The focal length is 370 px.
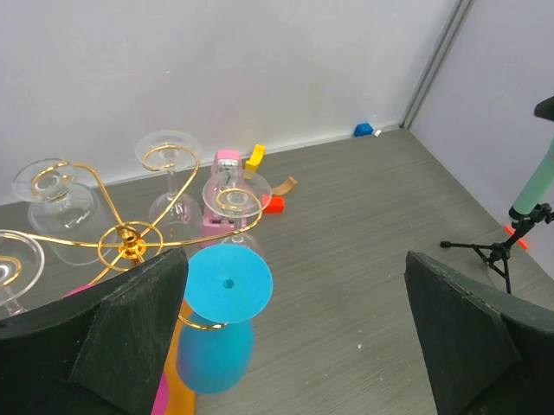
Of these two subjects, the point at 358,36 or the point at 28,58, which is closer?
the point at 28,58

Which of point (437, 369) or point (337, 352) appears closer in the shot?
point (437, 369)

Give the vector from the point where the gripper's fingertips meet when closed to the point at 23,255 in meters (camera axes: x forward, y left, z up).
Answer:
(0.159, 0.208, -0.020)

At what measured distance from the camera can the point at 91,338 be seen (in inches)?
3.29

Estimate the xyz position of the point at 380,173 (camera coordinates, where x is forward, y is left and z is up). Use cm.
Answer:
(96.3, -27.1, 8.9)

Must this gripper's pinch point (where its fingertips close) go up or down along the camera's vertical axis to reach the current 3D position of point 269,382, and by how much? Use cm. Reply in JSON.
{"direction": "down", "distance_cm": 25.8}

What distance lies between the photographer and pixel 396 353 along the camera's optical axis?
2.122ft

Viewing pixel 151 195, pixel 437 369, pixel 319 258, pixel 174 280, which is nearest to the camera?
pixel 437 369

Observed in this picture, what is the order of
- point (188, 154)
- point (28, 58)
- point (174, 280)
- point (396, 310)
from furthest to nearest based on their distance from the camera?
1. point (396, 310)
2. point (28, 58)
3. point (188, 154)
4. point (174, 280)

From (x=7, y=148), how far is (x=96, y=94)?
0.183 m

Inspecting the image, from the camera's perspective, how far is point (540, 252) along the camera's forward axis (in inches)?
33.78

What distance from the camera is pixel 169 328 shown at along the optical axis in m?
0.131

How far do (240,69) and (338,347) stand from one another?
0.570 metres

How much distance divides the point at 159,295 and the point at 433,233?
83.3 cm

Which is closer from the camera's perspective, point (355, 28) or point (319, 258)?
point (319, 258)

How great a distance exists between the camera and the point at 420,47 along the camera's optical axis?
3.096 feet

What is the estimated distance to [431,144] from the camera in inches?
42.39

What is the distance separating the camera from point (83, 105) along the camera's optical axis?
2.262ft

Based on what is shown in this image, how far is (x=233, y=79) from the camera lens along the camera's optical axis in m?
0.782

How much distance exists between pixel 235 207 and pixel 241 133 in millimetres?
556

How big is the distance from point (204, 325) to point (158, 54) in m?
0.542

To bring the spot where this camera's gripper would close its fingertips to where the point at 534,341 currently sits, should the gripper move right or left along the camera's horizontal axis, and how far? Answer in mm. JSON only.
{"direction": "right", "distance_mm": 39}

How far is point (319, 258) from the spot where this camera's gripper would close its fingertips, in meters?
0.621

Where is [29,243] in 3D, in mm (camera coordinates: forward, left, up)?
(312, 198, -29)

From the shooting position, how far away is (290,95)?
878 mm

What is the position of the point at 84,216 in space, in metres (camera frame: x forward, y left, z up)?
(0.402, 0.200, -0.010)

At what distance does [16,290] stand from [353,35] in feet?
2.595
